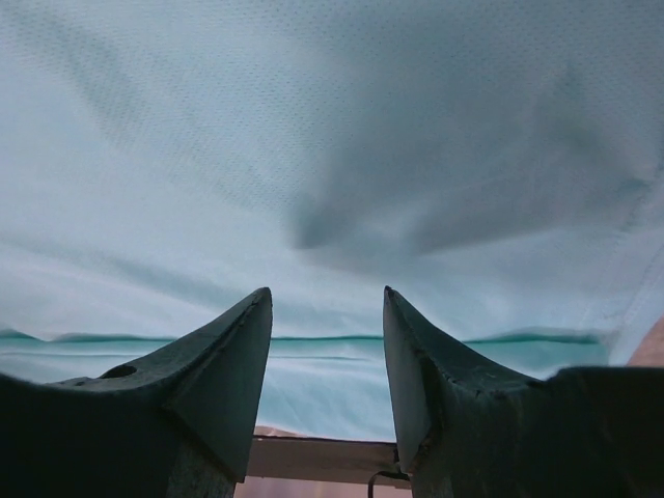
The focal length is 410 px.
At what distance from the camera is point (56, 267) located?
0.654ft

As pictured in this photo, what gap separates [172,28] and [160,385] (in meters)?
0.092

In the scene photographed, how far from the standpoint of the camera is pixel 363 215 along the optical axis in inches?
5.83

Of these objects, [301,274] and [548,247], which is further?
[301,274]

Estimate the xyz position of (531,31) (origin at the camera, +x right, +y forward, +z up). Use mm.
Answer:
(46, 97, 52)

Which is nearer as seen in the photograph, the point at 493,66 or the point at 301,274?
the point at 493,66

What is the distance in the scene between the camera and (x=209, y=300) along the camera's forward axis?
204mm

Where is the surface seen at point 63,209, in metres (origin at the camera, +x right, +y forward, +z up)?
(-0.114, 0.166, 0.016)

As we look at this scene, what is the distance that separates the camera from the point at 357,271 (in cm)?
17.2

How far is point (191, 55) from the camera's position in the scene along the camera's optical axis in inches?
4.42

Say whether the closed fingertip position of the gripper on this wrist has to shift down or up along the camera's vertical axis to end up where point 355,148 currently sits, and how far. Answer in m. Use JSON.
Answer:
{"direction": "up", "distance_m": 0.049}

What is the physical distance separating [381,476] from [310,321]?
0.262 m

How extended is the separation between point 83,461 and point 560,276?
161mm

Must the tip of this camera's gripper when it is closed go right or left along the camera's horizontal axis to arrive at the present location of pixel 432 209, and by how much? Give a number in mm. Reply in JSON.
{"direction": "right", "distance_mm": 37}

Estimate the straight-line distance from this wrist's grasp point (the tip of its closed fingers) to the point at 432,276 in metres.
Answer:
0.048

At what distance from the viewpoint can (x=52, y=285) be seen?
0.701 feet

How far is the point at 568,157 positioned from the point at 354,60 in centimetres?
6.9

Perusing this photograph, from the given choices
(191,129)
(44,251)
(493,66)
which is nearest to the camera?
(493,66)

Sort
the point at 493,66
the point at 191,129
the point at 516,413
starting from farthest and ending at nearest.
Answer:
the point at 191,129, the point at 493,66, the point at 516,413

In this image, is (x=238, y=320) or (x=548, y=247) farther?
(x=548, y=247)

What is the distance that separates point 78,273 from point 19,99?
9.7cm

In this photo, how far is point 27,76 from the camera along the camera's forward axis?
123 millimetres

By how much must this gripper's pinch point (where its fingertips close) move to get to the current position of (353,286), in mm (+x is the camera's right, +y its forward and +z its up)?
(11, 31, 1)

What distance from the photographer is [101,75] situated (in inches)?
4.72

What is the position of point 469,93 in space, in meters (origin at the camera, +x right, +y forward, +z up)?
(0.035, 0.110, 0.042)

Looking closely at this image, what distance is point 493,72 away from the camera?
0.345ft
